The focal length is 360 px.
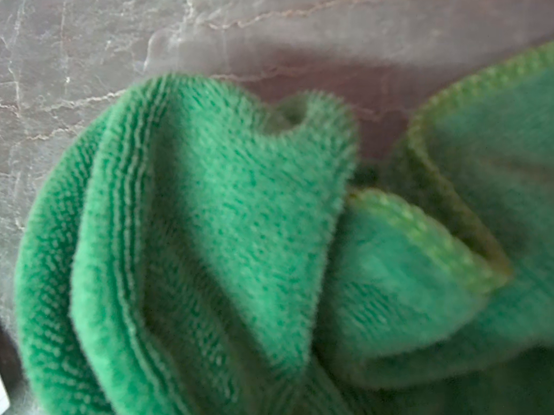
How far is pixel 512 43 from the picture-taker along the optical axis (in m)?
0.103

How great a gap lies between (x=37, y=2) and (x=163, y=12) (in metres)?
0.063

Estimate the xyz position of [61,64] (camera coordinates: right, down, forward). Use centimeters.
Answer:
(-8.4, -5.2, 12.5)

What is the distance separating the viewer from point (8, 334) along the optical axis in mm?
114

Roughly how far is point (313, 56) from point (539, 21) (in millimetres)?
53

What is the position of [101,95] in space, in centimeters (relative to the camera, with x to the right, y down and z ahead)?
(-6.4, -3.8, 12.0)

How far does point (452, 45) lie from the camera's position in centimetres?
10.5

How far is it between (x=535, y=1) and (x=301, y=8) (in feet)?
0.186

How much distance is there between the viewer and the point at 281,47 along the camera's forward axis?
0.366 ft

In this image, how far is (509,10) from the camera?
0.340 ft

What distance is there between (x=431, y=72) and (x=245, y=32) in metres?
0.054

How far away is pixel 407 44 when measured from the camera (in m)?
0.106

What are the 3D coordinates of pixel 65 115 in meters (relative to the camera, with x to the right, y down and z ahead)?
(-0.080, -0.033, 0.122)

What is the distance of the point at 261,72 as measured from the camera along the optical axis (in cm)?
11.2

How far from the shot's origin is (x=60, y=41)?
0.413 feet

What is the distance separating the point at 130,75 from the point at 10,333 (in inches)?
3.84

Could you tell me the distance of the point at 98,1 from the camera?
12.5 centimetres
